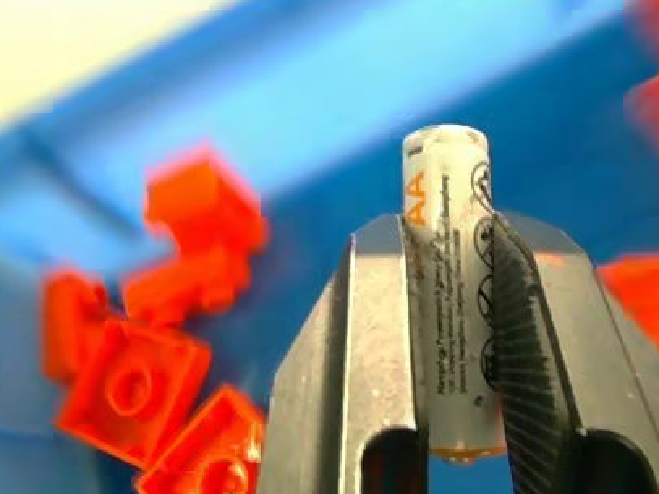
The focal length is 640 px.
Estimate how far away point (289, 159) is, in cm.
17.7
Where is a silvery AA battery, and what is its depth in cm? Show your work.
Pixel: (449, 208)
Edges: (444, 125), (459, 460)
Size in pixels = √((459 − 444)² + (460 − 125)²) = 335 px
True size ≈ 4.9 cm
Distance from the camera = focal length × true size ÷ size in pixels = 640 × 4.9 ÷ 335 = 9.4 cm
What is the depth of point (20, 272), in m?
0.17
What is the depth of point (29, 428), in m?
0.16
